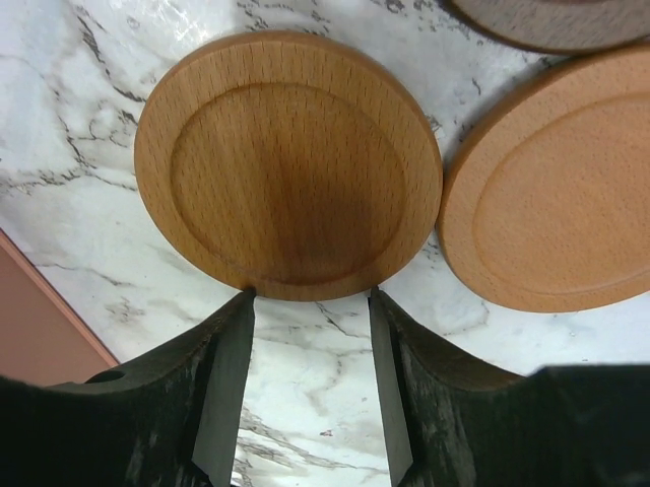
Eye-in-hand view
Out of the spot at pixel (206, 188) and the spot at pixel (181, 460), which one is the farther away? Of the spot at pixel (206, 188) and the spot at pixel (181, 460), the one with the larger depth is the spot at pixel (206, 188).
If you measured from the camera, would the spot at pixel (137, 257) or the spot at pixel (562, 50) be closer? Between the spot at pixel (137, 257) and the spot at pixel (562, 50), the one more in the foreground is the spot at pixel (562, 50).
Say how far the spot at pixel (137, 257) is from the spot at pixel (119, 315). Taking depth into account, the spot at pixel (137, 257) and the spot at pixel (119, 315) are 3.9cm apart.
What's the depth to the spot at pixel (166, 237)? Judging by eye, the spot at pixel (166, 237) is 13.4cm from the camera.
